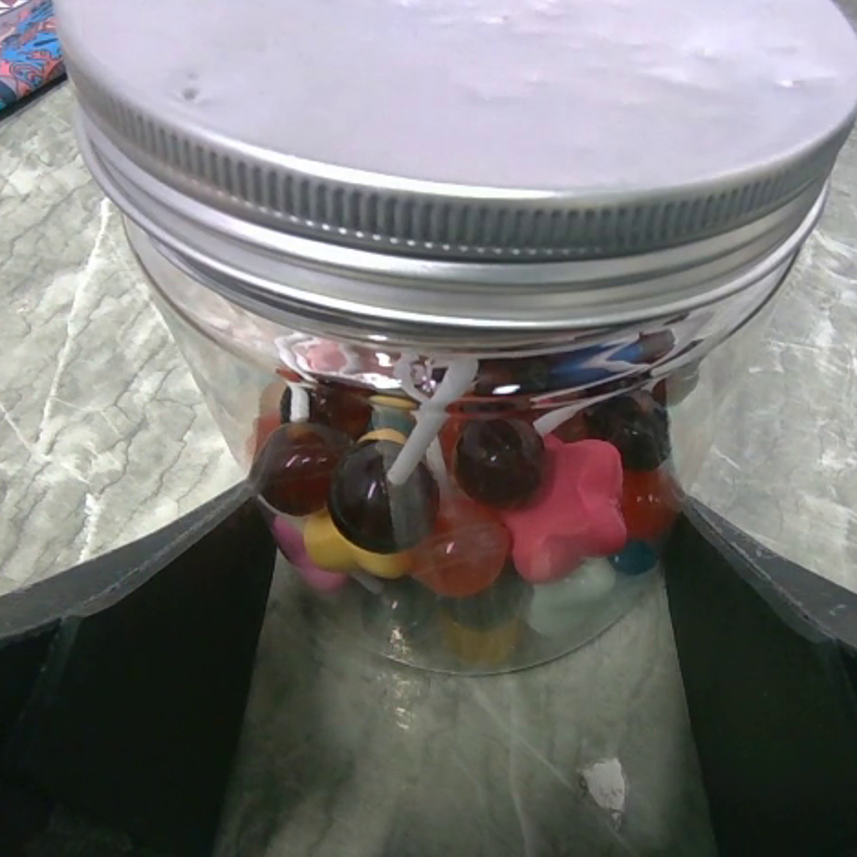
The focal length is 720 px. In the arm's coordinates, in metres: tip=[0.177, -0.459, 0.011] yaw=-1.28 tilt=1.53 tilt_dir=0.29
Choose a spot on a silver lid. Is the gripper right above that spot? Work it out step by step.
Silver lid: pixel (423, 123)
Going straight down, the gripper lands at: (476, 507)
Error right in the image ≈ -0.004 m
Error up in the image ≈ -0.025 m (as if seen from straight overhead; perspective puts the point's pixel above the landing spot)
Image right, in the arm's axes = (cos(yaw), sin(yaw)) = (cos(-1.28), sin(-1.28)) = (0.287, -0.958)
Image up, in the arm's axes = (-sin(yaw), cos(yaw)) = (0.958, 0.287)
Move = error right * image right + error up * image up = -0.004 * (0.287, -0.958) + (-0.025) * (0.958, 0.287) = (-0.025, -0.003) m
Goal = tip + move = (0.177, -0.459) + (-0.025, -0.003) = (0.152, -0.462) m
Distance to move = sqrt((-0.025)^2 + (-0.003)^2) = 0.025 m
Lined up (within 0.02 m)? 0.025 >= 0.02, so no
